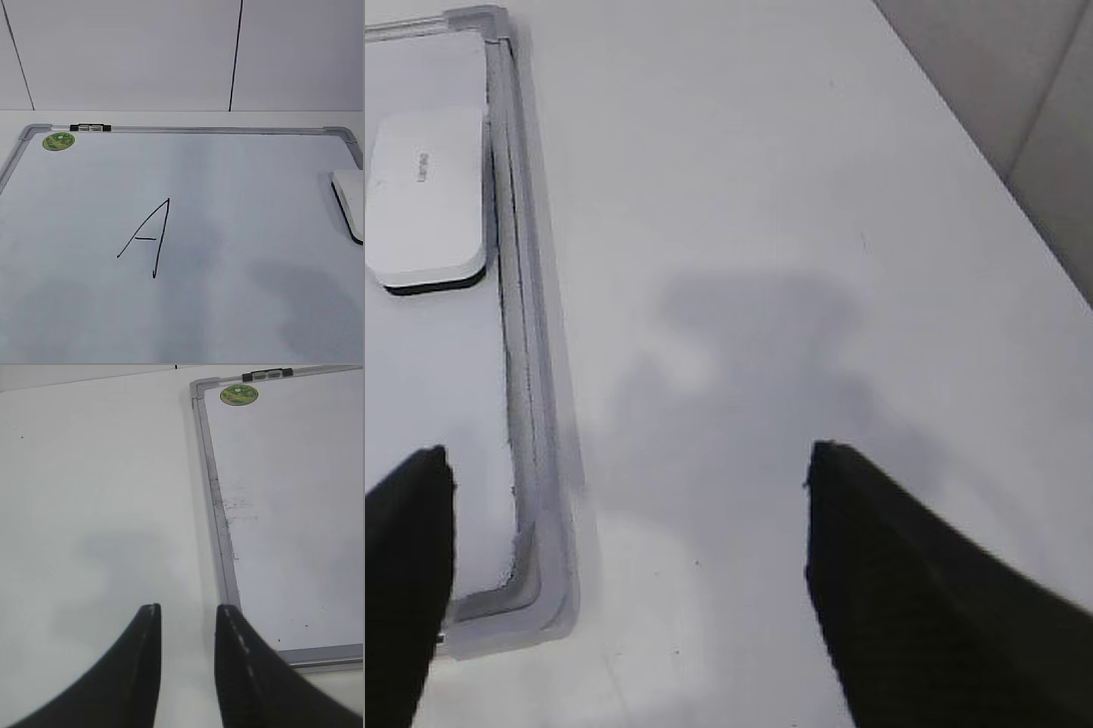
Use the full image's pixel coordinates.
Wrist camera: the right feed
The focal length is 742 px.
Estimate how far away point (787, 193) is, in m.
0.429
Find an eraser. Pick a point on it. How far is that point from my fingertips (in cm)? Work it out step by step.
Where the fingertips would meet: pixel (626, 492), depth ≈ 12.1 cm
Eraser: pixel (426, 202), depth ≈ 39.4 cm
Forward = object depth - fingertip depth = 39.4 - 12.1 = 27.3 cm
Right of the fingertips ≈ -10.9 cm
Down from the fingertips ≈ -9.6 cm
Total distance = √(forward² + right² + down²) = √(27.3² + (-10.9)² + (-9.6)²) = 30.9 cm
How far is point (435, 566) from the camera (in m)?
0.109
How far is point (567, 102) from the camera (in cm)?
48.9
